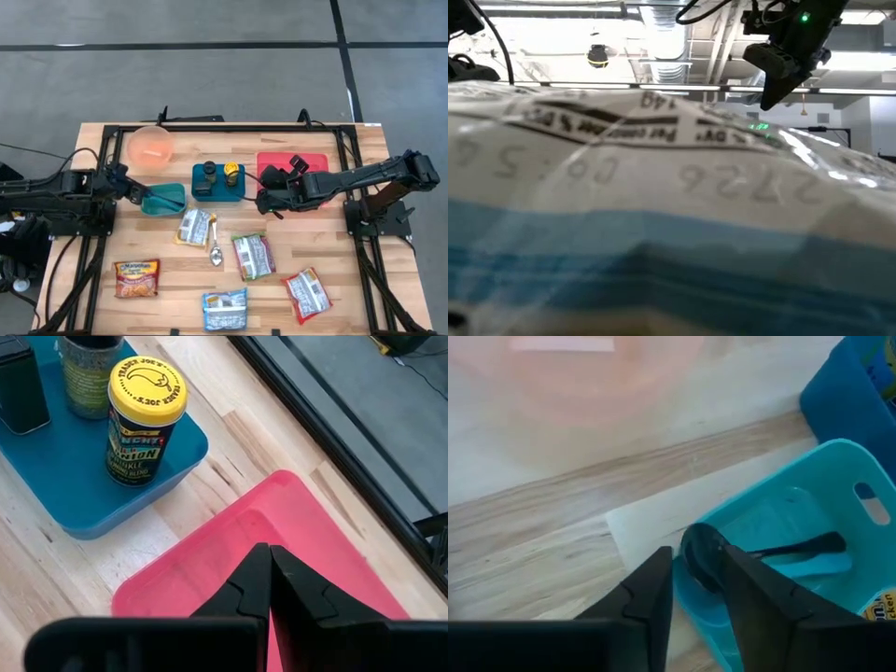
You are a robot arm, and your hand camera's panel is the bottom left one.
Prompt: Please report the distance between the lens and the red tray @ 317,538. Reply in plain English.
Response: It's roughly 289 millimetres from the lens.

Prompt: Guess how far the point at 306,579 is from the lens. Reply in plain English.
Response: About 75 millimetres from the camera.

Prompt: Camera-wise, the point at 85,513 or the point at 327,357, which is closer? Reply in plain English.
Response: That's the point at 85,513.

